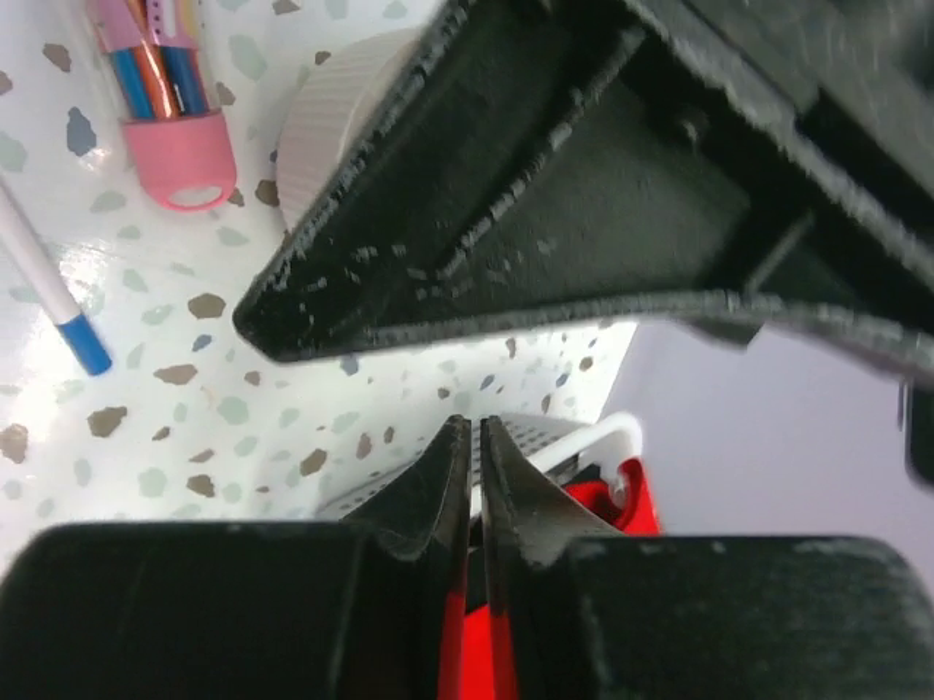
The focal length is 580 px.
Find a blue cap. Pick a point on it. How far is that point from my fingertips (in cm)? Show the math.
Where the fingertips would meet: at (473, 427), depth ~ 14.9 cm
Blue cap: at (79, 334), depth ~ 27.5 cm
Ahead = object depth - fingertip depth = 27.5 - 14.9 = 12.6 cm
Right of the fingertips ~ -19.2 cm
Down from the fingertips ~ -3.0 cm
Straight-line distance = sqrt(ahead**2 + right**2 + down**2) = sqrt(12.6**2 + (-19.2)**2 + (-3.0)**2) = 23.2 cm
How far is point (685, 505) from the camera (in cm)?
54.1
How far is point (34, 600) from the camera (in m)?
0.03
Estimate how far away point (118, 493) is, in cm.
31.3
